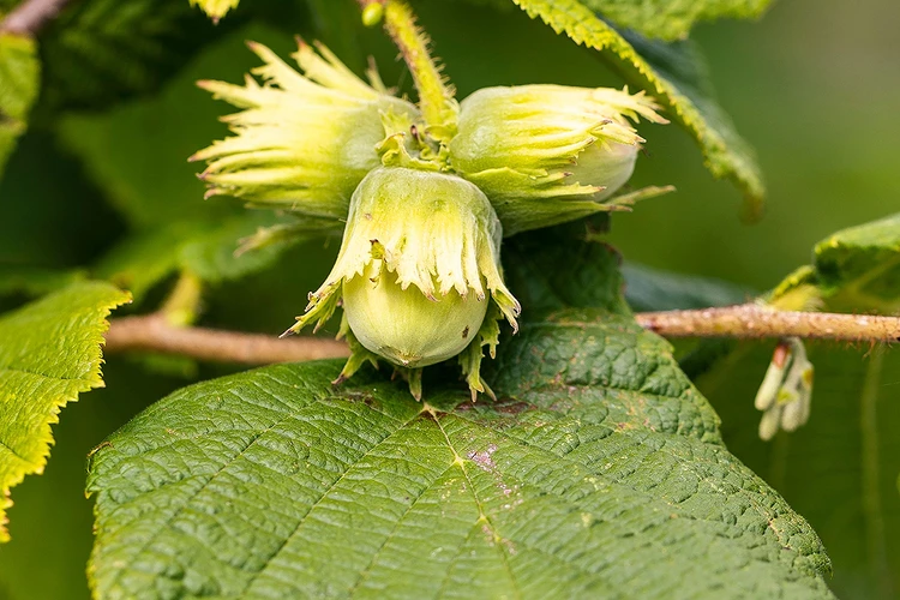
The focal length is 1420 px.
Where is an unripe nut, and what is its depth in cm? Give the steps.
Pixel: (409, 319)
Opposite edges: (343, 304), (475, 333)
Apparent size = √((475 − 343)² + (333 − 304)²) = 135 px
True size ≈ 1.4 cm
Depth = focal length × true size ÷ apparent size = 1420 × 1.4 ÷ 135 = 14.7 cm
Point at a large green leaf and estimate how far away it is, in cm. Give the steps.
Pixel: (448, 483)
Opposite edges: (94, 489), (754, 477)
Apparent size = √((754 − 94)² + (489 − 477)²) = 660 px
True size ≈ 6.8 cm
Depth = focal length × true size ÷ apparent size = 1420 × 6.8 ÷ 660 = 14.6 cm
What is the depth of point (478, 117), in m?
0.158
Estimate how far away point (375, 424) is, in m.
0.156
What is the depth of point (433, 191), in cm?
15.1
